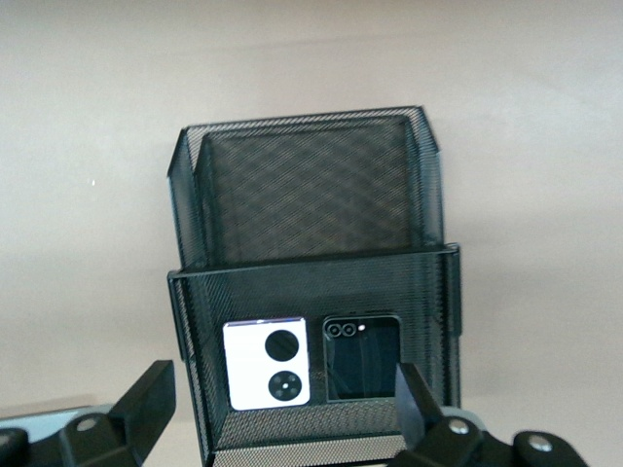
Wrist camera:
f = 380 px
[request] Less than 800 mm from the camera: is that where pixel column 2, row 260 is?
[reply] yep
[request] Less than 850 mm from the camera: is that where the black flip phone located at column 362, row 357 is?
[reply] yep
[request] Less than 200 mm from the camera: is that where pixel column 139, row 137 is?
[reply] nope
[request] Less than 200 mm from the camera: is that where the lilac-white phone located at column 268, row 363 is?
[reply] nope
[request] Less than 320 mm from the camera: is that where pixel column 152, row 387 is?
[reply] yep
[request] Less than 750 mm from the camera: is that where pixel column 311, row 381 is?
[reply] yep
